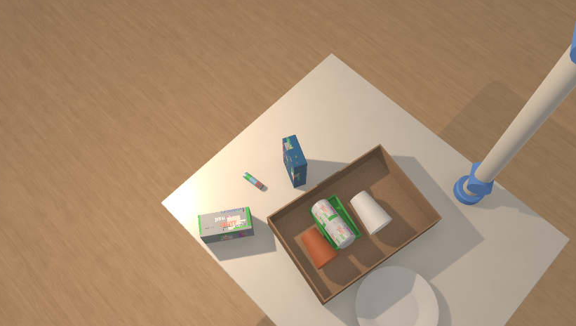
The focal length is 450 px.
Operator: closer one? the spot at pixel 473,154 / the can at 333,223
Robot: the can at 333,223
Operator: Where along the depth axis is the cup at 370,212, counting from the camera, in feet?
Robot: 3.9 ft
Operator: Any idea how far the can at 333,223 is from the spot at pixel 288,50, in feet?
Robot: 5.3 ft
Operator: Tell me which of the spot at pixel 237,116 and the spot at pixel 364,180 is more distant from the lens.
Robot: the spot at pixel 237,116
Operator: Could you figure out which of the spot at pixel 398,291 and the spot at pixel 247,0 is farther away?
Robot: the spot at pixel 247,0
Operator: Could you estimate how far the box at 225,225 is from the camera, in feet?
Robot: 3.9 ft
